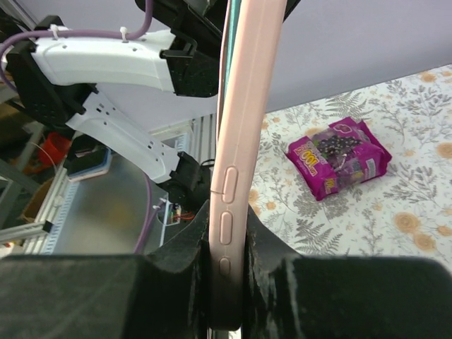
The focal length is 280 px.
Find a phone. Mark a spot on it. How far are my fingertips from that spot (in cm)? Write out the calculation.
Where the fingertips would meet: at (225, 208), depth ~ 14.9 cm
Phone: at (261, 17), depth ~ 7.6 cm
Ahead = object depth - fingertip depth = 7.6 - 14.9 = -7.3 cm
Right of the fingertips ~ 1.1 cm
Down from the fingertips ~ -6.3 cm
Straight-line distance = sqrt(ahead**2 + right**2 + down**2) = sqrt((-7.3)**2 + 1.1**2 + (-6.3)**2) = 9.7 cm
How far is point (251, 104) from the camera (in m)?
0.081
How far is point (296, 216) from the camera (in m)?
0.561
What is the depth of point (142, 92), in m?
0.788
